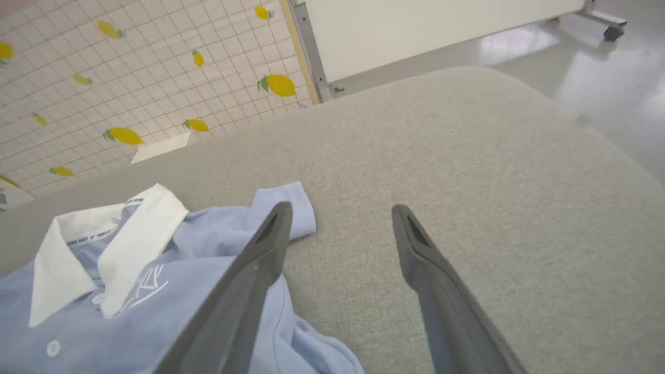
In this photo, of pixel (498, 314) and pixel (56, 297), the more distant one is pixel (56, 297).
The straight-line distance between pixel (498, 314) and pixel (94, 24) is 104.9 centimetres.
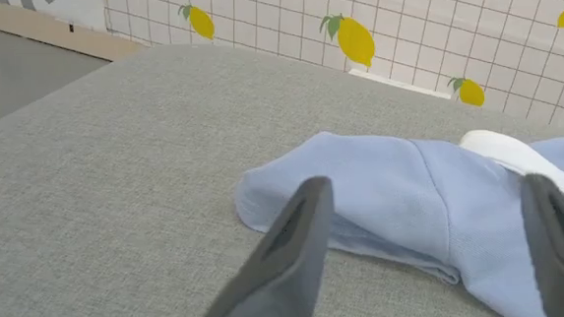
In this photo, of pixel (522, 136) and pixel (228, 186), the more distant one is pixel (522, 136).
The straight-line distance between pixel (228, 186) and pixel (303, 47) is 77.5 centimetres.
